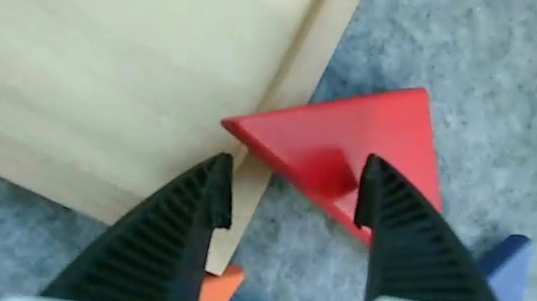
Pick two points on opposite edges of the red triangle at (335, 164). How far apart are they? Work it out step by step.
Actual size ~ 3.7 cm
Opposite edges: (325, 102), (347, 230)
Size in the image = sqrt((347 - 325)**2 + (230 - 102)**2) = 130 px
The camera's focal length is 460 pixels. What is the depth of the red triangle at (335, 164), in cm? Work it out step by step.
Depth = focal length * actual size / size in the image = 460 * 3.7 / 130 = 13.1 cm
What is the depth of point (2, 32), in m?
0.109
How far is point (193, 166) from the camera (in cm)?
12.0
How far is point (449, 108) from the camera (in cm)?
15.6
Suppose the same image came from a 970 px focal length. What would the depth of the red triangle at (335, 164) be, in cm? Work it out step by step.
Depth = focal length * actual size / size in the image = 970 * 3.7 / 130 = 27.6 cm
